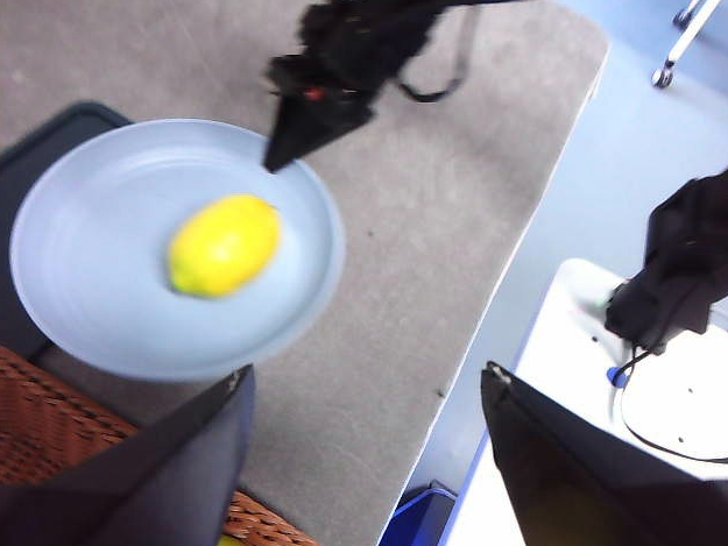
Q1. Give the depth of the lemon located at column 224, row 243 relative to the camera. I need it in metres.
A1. about 0.368 metres

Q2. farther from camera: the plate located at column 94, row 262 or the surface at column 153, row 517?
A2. the plate located at column 94, row 262

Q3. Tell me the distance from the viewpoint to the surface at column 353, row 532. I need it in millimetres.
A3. about 368 millimetres

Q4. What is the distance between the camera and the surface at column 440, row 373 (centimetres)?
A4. about 44.1 centimetres

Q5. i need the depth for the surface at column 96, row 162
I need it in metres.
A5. about 0.408 metres

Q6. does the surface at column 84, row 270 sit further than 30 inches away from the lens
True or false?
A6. false

